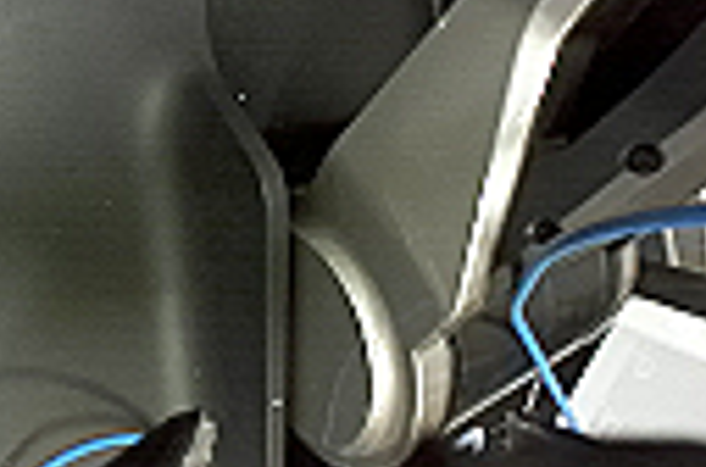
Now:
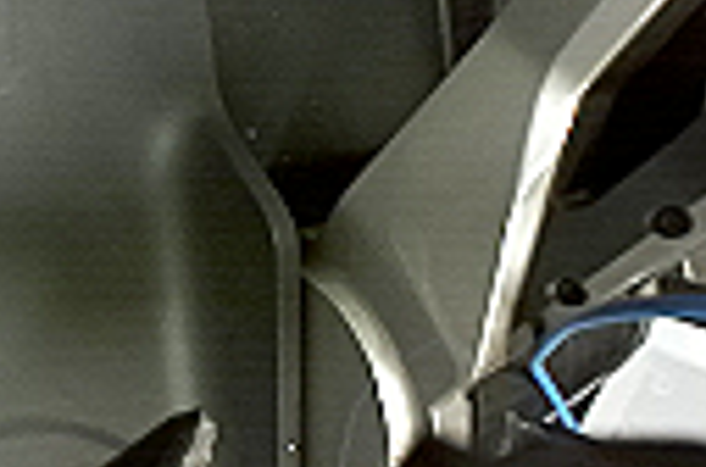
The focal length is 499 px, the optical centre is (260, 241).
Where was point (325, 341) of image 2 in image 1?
[313, 297]
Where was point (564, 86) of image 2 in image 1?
[547, 27]
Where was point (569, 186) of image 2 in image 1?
[552, 135]
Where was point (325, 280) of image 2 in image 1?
[314, 235]
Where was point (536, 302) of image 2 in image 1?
[515, 244]
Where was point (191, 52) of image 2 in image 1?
[185, 9]
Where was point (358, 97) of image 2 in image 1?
[351, 66]
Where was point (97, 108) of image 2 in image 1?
[90, 60]
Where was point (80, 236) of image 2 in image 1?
[73, 187]
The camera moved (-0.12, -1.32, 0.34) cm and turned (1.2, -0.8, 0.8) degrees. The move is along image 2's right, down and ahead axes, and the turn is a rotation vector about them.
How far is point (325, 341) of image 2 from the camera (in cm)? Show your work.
Match in image 1: (313, 297)
Lens distortion: small
Without the rotation = (313, 297) rotated by (-1.2, 0.8, -0.8) degrees = (321, 307)
Shift in y = 307 − 341 = -34 px
Pixels from centre = 307 − 241 = 66 px
Depth = (focal length × move down − pixels from centre × move ahead) / shift = (499 × (-1.32) − 66 × 0.34) / (-34) = (-658.68 − 22.44) / (-34) = -681.12 / (-34) = 20.0 cm
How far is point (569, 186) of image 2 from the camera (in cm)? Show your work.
Match in image 1: (552, 135)
Lens distortion: small
Without the rotation = (552, 135) rotated by (-1.2, 0.8, -0.8) degrees = (559, 141)
Shift in y = 141 − 186 = -45 px
Pixels from centre = 141 − 241 = -100 px
Depth = (focal length × move down − pixels from centre × move ahead) / shift = (499 × (-1.32) − (-100) × 0.34) / (-45) = (-658.68 − (-34)) / (-45) = -624.68 / (-45) = 13.9 cm
